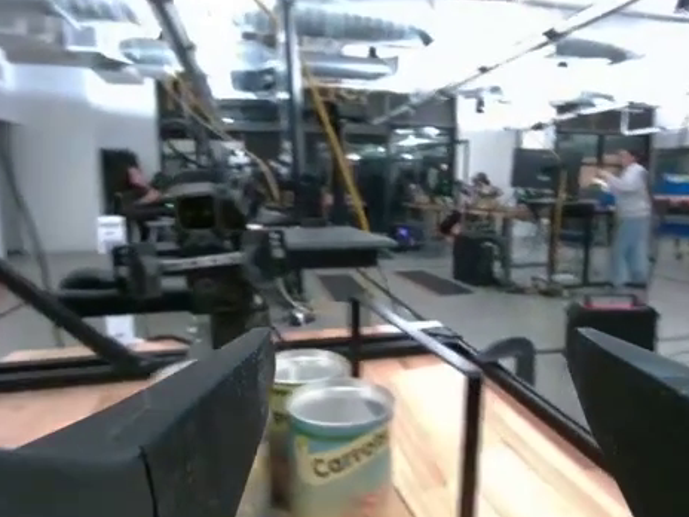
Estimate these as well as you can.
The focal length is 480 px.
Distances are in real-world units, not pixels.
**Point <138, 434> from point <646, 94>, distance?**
546.1 centimetres

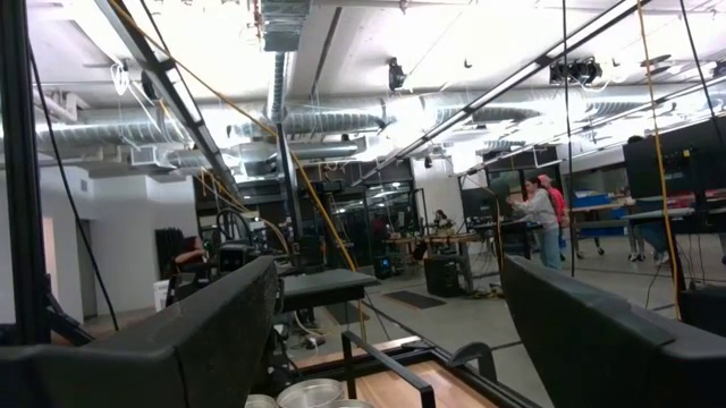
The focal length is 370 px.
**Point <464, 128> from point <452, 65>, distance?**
132.3 centimetres

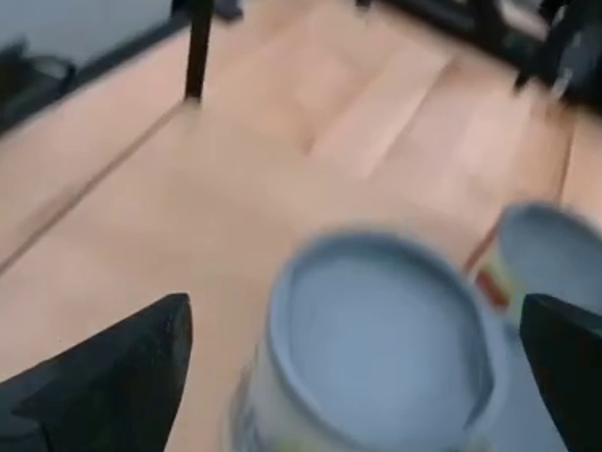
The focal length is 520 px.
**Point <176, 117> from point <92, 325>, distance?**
13.5 centimetres

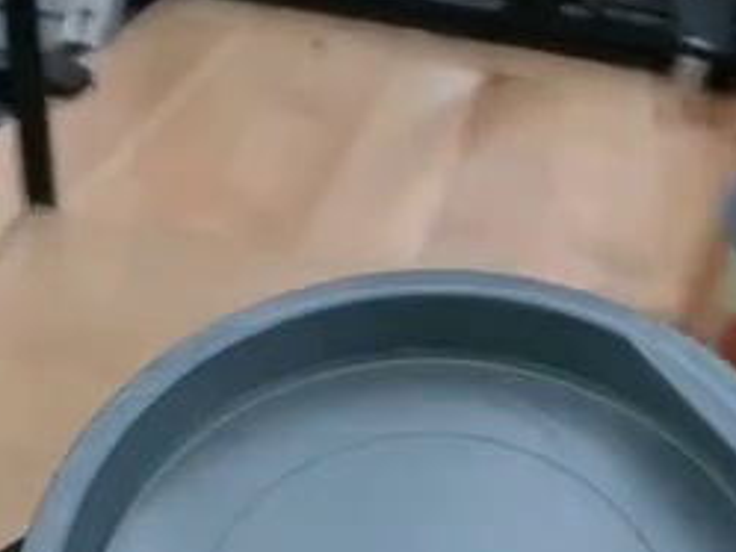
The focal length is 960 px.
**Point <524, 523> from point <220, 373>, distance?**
3.0 centimetres

